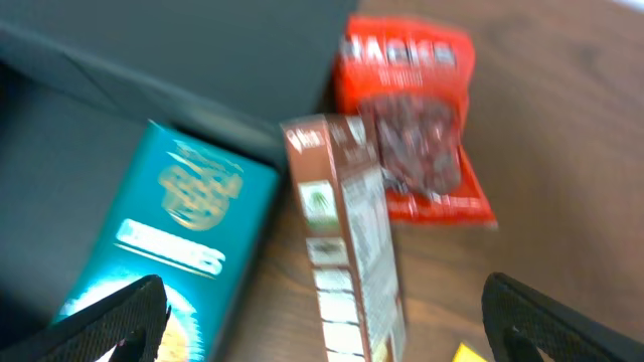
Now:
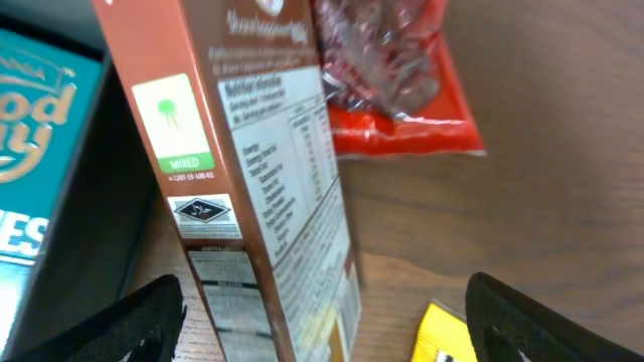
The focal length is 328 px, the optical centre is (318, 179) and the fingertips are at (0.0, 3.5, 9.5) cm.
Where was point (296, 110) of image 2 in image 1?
[371, 196]
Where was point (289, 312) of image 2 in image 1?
[366, 311]
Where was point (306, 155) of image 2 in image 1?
[375, 222]
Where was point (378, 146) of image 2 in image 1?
[419, 217]
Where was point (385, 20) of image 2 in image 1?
[423, 136]
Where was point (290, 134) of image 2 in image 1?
[368, 210]
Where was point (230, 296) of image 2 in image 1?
[335, 296]
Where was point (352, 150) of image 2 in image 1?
[401, 220]
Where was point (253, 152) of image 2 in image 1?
[352, 218]
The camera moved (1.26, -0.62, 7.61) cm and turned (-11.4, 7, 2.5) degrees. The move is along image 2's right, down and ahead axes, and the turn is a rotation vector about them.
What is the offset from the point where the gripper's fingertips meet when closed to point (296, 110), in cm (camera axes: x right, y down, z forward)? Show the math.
Match in image 1: (371, 196)
Lens distortion: small
Without the rotation = (371, 196) rotated by (11.4, -7, -2.5) degrees = (330, 129)
Disparity in x = 330 − 296 = 34 px
Pixels from centre = 330 − 318 = 12 px
Depth = (focal length × move right − pixels from centre × move ahead) / disparity = (328 × 1.26 − 12 × 7.61) / 34 = (413.28 − 91.32) / 34 = 321.96 / 34 = 9.5 cm
Right of the camera = (x − centre x) × depth / focal length = (296 − 318) × 9.5 / 328 = -0.6 cm
Down from the camera = (y − centre y) × depth / focal length = (110 − 179) × 9.5 / 328 = -2.0 cm
Offset = (right, down, depth) − fingertips = (-0.6, -2.0, 9.5) − (0.0, 3.5, 9.5) = (-0.6, -5.5, 0.0) cm
Is that point where the fingertips would close? no
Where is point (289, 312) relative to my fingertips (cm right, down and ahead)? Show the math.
Match in image 1: (366, 311)
Lens distortion: small
Without the rotation = (366, 311) rotated by (11.4, -7, -2.5) degrees = (328, 238)
Disparity in y = 238 − 312 = -74 px
Pixels from centre = 238 − 179 = 59 px
Depth = (focal length × move down − pixels from centre × move ahead) / disparity = (328 × (-0.62) − 59 × 7.61) / (-74) = (-203.36 − 448.99) / (-74) = -652.35 / (-74) = 8.8 cm
Right of the camera = (x − centre x) × depth / focal length = (289 − 318) × 8.8 / 328 = -0.8 cm
Down from the camera = (y − centre y) × depth / focal length = (312 − 179) × 8.8 / 328 = 3.6 cm
Offset = (right, down, depth) − fingertips = (-0.8, 3.6, 8.8) − (0.0, 3.5, 9.5) = (-0.8, 0.1, -0.7) cm
Is that point where the fingertips would close? yes
